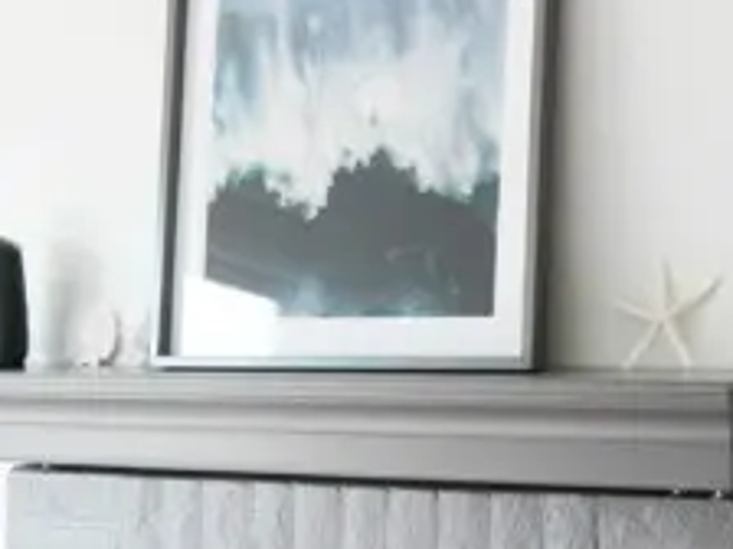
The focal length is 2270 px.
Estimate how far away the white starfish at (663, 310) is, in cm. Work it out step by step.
Opposite edges: (621, 364), (721, 277)
True size ≈ 21.3 cm
Apparent size = sqrt((721 - 621)^2 + (364 - 277)^2) = 133 px
Distance from the camera = focal length * true size / apparent size = 2270 * 21.3 / 133 = 363.5 cm
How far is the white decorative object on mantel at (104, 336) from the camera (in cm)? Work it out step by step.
Opposite edges: (103, 304), (102, 368)
True size ≈ 12.2 cm
Apparent size = sqrt((103 - 102)^2 + (368 - 304)^2) = 64 px
Distance from the camera = focal length * true size / apparent size = 2270 * 12.2 / 64 = 432.7 cm
